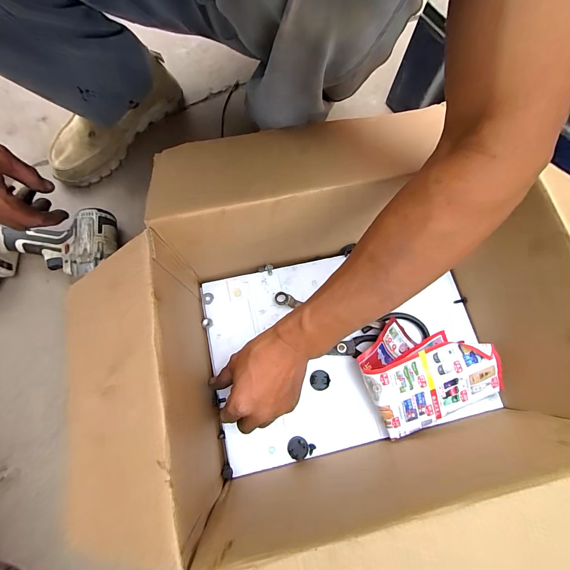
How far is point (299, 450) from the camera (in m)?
0.38
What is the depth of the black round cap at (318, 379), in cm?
40.3
